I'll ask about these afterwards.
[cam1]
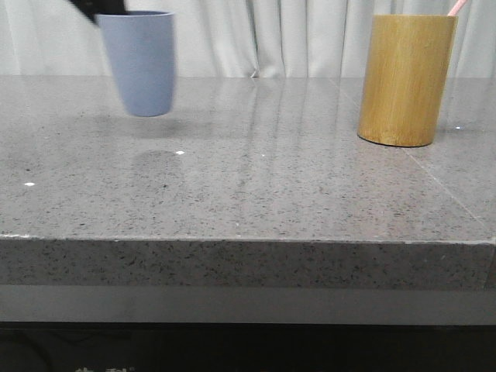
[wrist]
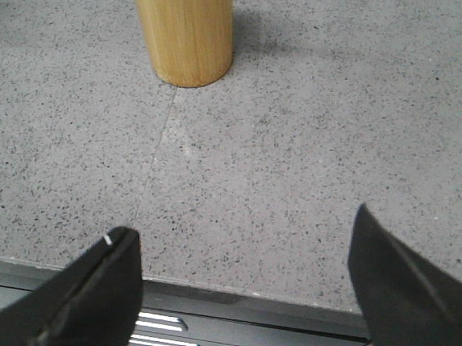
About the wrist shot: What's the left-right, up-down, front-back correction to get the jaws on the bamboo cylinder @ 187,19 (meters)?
Left by 0.041m, up by 0.052m and forward by 0.221m
